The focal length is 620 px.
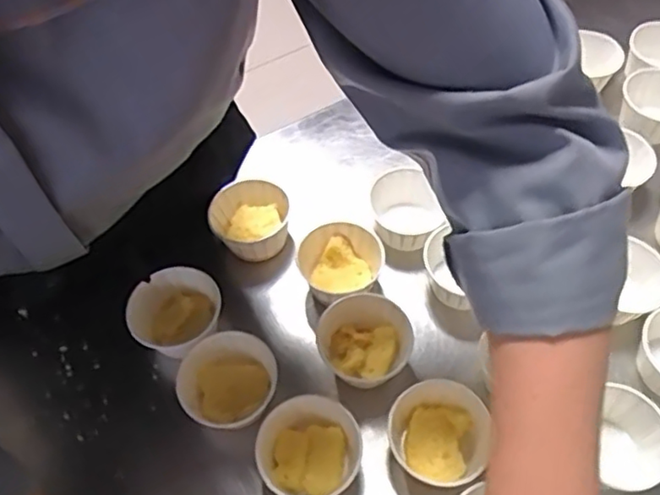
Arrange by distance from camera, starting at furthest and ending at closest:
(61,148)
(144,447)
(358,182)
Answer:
1. (358,182)
2. (144,447)
3. (61,148)

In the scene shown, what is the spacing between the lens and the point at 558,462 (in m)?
0.274

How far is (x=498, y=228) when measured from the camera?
287 mm

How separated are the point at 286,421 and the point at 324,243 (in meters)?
0.144

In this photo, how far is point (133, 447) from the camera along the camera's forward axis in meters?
0.439

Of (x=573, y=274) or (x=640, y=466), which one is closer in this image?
(x=573, y=274)

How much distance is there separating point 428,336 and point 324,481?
13.5 centimetres

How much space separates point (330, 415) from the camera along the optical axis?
1.364ft

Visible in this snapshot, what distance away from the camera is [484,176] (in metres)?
0.290

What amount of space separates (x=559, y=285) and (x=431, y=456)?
0.187m

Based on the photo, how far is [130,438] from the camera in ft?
1.451

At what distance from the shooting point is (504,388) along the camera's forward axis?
28.9 cm

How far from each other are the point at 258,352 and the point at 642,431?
264 millimetres

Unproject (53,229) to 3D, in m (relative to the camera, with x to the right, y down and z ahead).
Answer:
(-0.129, -0.008, 0.289)

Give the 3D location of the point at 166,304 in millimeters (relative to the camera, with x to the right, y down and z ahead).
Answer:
(-127, 44, 480)

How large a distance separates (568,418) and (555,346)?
0.106ft

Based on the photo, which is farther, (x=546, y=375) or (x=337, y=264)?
(x=337, y=264)

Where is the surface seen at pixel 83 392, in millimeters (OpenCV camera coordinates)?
(-184, 108, 461)

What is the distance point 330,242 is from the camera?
0.497 m

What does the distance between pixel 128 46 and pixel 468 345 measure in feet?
1.068

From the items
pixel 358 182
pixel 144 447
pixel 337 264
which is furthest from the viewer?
pixel 358 182

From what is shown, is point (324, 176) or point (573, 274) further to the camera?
point (324, 176)

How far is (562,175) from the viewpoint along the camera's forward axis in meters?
0.273
